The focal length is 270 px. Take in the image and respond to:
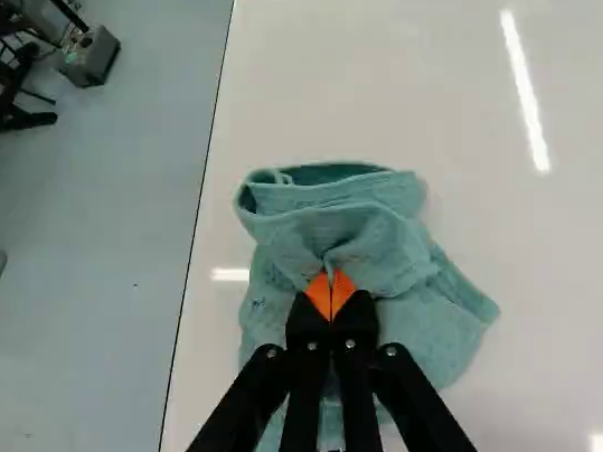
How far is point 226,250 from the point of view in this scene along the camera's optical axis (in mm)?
243

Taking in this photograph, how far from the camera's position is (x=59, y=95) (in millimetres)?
1957

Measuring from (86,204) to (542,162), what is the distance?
6.004 ft

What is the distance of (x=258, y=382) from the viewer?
0.359 ft

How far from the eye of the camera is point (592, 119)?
7.56 inches

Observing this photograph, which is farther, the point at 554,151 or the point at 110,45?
the point at 110,45

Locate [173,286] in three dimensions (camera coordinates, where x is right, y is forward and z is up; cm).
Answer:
(-52.6, 115.8, -25.6)

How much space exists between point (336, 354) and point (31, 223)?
205.6 cm

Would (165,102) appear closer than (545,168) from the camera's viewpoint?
No

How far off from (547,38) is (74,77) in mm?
2420

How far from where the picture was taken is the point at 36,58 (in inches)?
88.90

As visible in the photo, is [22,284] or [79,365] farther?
[22,284]

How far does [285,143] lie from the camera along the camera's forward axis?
0.890 feet

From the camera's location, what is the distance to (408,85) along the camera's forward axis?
10.14 inches

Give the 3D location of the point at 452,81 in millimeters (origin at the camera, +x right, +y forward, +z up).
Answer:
(144, 245, 138)

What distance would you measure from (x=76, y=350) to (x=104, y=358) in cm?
15.9

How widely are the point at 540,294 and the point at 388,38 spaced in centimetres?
28.7

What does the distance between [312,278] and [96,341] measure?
55.10 inches

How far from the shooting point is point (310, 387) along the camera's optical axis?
10.5 centimetres

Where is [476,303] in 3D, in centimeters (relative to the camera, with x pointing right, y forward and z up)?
(11.7, 16.5, -5.2)

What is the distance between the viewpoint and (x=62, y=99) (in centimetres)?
193.0

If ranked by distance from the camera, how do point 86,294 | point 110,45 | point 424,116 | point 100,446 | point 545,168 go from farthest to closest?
point 110,45, point 86,294, point 100,446, point 424,116, point 545,168

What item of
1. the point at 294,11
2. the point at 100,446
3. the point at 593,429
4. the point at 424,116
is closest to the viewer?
the point at 593,429
